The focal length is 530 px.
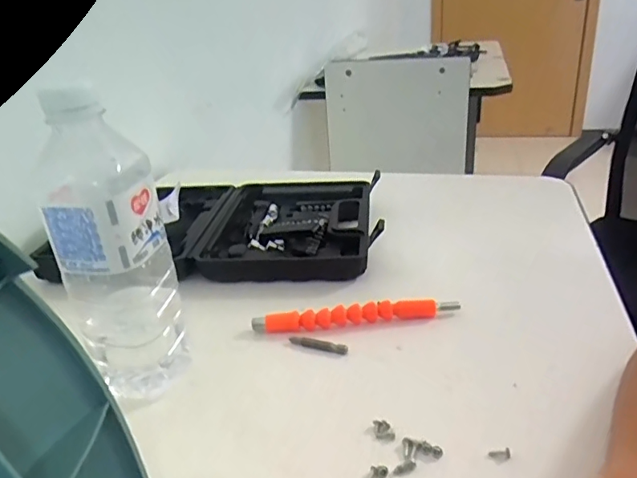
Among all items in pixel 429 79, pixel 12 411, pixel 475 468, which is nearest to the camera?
pixel 12 411

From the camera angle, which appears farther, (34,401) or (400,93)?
(400,93)

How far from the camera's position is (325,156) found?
4.894ft

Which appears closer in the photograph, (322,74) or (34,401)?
(34,401)

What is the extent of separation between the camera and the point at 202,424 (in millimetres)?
350

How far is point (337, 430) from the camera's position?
0.333 m

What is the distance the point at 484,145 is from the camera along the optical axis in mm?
2416

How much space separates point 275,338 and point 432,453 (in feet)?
0.521

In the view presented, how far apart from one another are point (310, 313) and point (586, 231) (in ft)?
1.064

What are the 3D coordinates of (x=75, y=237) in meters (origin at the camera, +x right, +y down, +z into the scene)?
(-0.142, -0.001, 0.309)

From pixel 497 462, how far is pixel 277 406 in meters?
0.144

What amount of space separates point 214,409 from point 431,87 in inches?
43.26

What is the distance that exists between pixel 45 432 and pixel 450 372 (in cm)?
27.8

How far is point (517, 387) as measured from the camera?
0.356 m

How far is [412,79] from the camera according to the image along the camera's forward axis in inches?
50.87

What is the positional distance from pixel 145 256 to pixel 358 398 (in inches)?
6.59

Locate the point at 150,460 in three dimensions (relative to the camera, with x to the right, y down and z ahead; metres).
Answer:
(-0.103, 0.136, 0.323)

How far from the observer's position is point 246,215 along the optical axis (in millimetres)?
618

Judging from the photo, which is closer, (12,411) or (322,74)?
(12,411)

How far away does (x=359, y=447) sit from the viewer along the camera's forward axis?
320 millimetres

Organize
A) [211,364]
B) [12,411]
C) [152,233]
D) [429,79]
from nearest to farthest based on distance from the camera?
[12,411] < [152,233] < [211,364] < [429,79]

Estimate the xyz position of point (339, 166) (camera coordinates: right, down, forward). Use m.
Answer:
(0.060, -0.205, 1.492)

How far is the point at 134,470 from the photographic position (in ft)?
0.591
